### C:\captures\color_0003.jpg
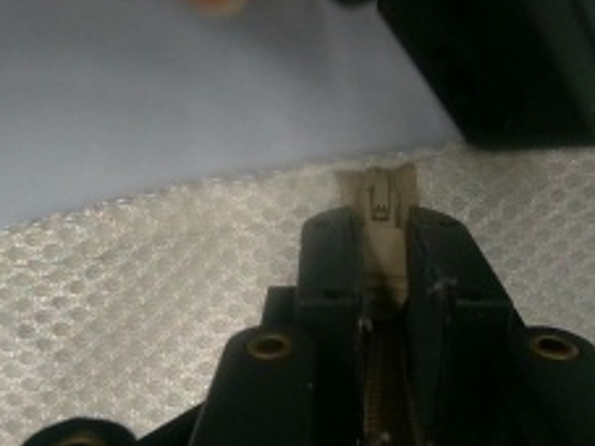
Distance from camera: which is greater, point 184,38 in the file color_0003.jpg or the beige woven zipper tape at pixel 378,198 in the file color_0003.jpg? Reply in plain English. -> Point 184,38 in the file color_0003.jpg, by depth.
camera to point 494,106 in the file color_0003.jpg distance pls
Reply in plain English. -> Roughly 89 mm.
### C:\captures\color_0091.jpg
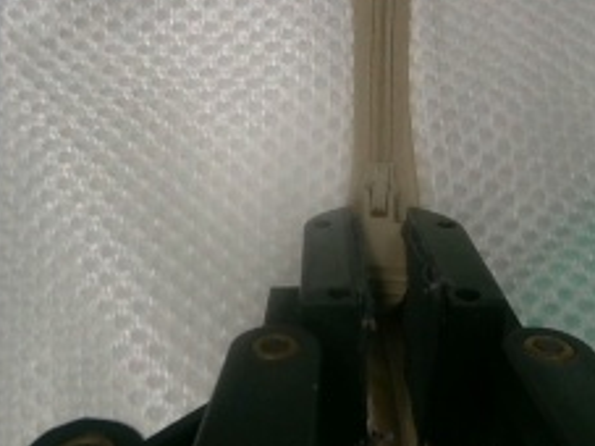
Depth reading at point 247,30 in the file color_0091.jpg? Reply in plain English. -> About 122 mm.
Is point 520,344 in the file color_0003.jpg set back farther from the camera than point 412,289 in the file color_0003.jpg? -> nope
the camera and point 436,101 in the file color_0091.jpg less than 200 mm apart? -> yep
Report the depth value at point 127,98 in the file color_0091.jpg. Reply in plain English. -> Maybe 122 mm.
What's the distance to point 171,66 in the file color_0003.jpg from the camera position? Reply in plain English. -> Estimated at 132 mm.
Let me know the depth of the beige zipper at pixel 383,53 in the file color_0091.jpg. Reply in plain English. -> Around 103 mm.
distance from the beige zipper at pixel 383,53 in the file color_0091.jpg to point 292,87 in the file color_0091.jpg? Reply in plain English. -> About 24 mm.
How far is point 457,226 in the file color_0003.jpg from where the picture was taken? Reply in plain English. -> Approximately 90 mm.
